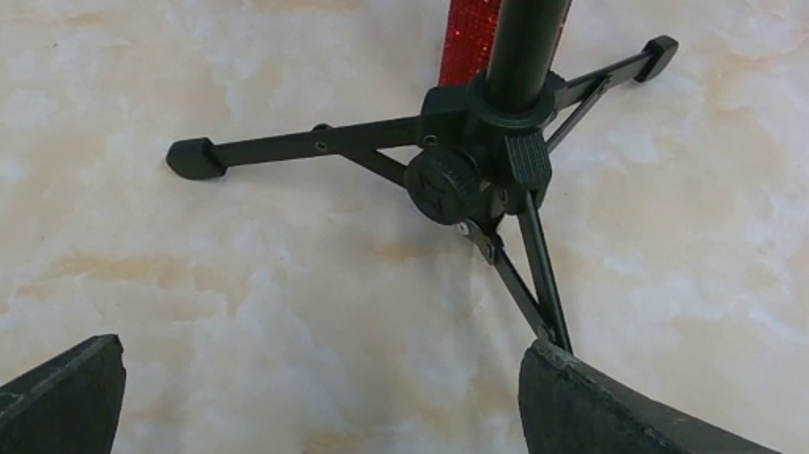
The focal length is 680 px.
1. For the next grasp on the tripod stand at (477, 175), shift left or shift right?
right
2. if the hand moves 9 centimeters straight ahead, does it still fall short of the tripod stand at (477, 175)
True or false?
false
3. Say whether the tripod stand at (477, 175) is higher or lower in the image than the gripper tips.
higher
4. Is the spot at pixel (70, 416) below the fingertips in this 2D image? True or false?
true
